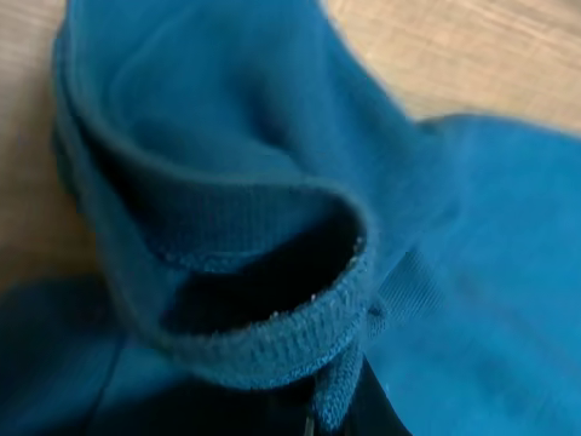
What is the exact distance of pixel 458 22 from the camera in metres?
0.17

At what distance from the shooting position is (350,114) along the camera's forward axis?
0.464 ft

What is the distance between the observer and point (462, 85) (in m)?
0.16

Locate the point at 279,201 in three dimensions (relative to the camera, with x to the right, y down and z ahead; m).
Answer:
(-0.003, -0.004, 0.103)

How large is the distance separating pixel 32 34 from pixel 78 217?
49 millimetres

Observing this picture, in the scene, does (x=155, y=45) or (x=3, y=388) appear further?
(x=155, y=45)

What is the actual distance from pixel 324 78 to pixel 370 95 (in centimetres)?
1.9

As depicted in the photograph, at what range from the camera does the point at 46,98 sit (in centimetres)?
10.9

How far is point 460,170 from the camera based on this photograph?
0.16 m

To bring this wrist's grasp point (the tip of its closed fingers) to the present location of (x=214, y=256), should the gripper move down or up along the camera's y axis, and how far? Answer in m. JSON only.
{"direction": "up", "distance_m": 0.023}

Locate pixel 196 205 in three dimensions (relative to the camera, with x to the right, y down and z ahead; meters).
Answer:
(-0.024, -0.003, 0.105)

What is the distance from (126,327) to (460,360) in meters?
0.12

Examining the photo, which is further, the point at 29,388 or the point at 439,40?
the point at 439,40

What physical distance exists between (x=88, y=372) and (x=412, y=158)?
0.401 feet

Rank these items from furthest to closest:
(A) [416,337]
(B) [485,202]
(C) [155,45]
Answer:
(B) [485,202] > (A) [416,337] > (C) [155,45]

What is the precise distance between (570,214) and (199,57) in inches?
7.22

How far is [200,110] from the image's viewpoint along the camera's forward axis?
0.12 metres

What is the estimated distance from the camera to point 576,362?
0.553ft

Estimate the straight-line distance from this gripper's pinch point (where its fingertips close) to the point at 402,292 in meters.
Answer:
0.06

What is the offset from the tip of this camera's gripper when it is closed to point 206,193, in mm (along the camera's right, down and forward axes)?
(-30, -40, 9)

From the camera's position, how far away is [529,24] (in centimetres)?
18.3

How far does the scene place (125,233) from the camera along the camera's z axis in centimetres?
10.8

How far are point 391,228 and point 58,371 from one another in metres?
0.11

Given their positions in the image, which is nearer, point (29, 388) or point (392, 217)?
point (29, 388)

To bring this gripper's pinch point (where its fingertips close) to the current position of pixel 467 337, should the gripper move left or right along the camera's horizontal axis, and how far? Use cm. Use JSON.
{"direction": "right", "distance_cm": 6.2}

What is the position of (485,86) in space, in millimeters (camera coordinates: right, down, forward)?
(88, -59, 168)

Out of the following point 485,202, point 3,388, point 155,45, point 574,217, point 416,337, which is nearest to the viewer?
point 3,388
